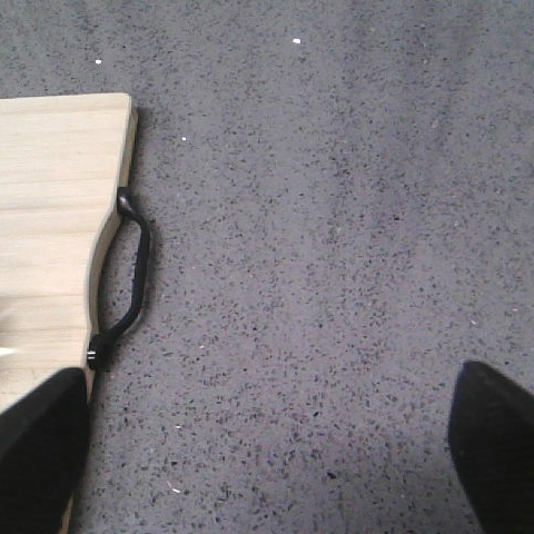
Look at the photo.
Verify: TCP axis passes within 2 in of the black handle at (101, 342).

No

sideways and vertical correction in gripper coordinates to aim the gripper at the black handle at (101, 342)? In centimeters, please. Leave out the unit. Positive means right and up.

[-8.7, -6.7]

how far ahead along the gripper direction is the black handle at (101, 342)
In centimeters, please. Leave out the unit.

14.6

